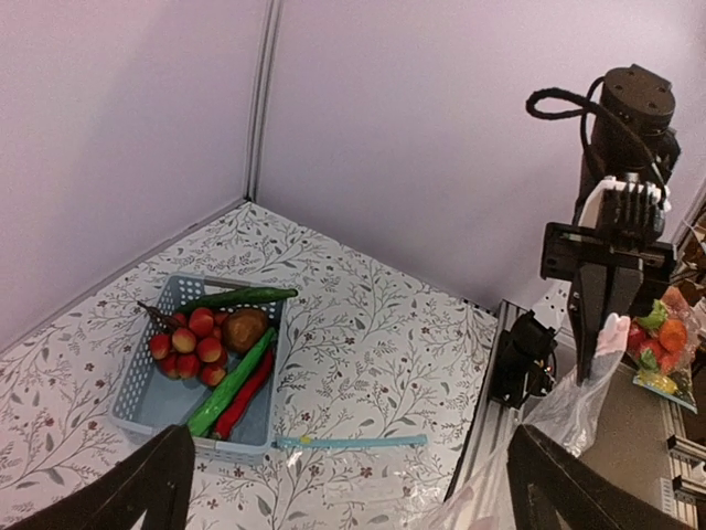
is point (558, 406) nearer to camera compared to point (47, 367)
Return a boolean. Answer: True
Which is more close to camera, point (491, 443) or point (280, 467)? Answer: It's point (280, 467).
If you measured straight from the red chili near (252, 389) to the pale blue basket near (143, 387) with a ruler, what would you get? I need it in millimetres. Answer: They're about 166 millimetres apart.
Point (481, 431) and point (201, 507): which is further from the camera? Answer: point (481, 431)
How far back from the lens is the red chili near (252, 389)? I need it in millimetres. Answer: Close to 523 millimetres.
